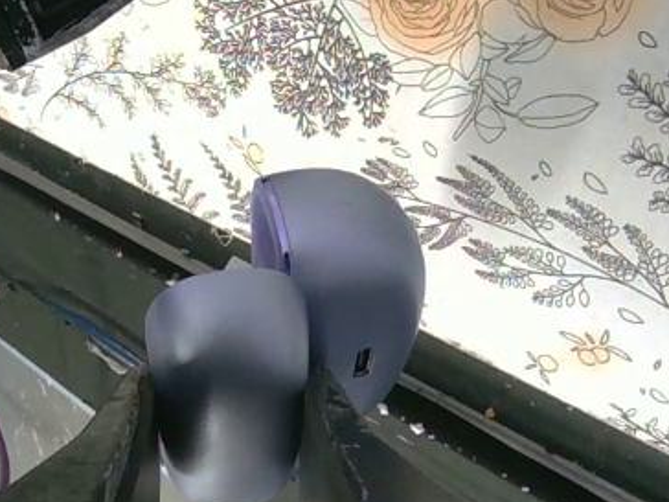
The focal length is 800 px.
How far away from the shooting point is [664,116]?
19.4 cm

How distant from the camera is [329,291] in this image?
0.131 meters

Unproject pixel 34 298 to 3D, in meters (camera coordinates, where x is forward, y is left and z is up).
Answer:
(0.430, 0.170, -0.027)

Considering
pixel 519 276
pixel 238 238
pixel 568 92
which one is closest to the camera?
pixel 568 92

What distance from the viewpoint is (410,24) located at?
225 mm

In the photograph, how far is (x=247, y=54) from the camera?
266 mm

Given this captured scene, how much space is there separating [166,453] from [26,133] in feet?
0.967

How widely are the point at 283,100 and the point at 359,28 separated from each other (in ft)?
0.130

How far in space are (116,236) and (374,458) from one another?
0.967 feet

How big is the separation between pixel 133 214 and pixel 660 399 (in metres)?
0.227

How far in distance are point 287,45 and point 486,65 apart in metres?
0.068

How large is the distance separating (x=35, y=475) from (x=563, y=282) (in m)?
0.170

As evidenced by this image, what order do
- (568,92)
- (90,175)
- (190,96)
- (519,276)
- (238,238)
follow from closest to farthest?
(568,92), (519,276), (190,96), (238,238), (90,175)

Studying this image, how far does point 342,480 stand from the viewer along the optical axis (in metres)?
0.090

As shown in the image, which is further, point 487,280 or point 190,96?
point 190,96

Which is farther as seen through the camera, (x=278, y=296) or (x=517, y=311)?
(x=517, y=311)

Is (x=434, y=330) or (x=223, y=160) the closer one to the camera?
(x=434, y=330)

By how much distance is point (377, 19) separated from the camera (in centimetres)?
23.0

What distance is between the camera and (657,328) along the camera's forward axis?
0.704 feet

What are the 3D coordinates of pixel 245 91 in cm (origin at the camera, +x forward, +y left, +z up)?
(27.3, 3.1, 5.5)

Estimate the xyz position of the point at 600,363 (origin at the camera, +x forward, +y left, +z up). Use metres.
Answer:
(0.228, -0.072, -0.031)

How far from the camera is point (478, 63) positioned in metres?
0.216

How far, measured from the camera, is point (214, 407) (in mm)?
120
